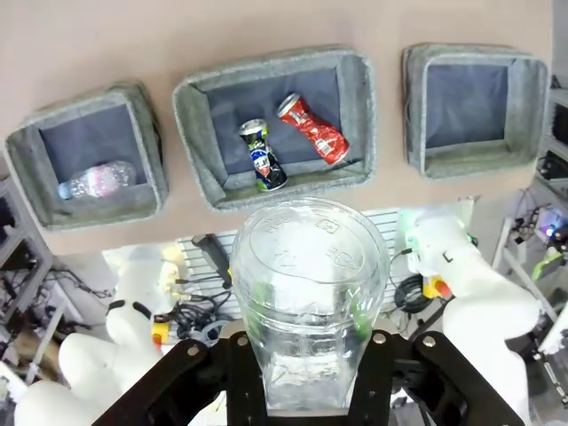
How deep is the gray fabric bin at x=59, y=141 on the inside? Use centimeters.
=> 7.3
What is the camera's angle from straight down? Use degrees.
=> 33
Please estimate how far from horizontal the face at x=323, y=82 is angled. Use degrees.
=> 1
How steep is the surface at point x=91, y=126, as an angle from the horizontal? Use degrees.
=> 1
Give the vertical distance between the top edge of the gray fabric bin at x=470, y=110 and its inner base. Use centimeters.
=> 7.6
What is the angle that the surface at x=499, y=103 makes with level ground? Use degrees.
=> 0
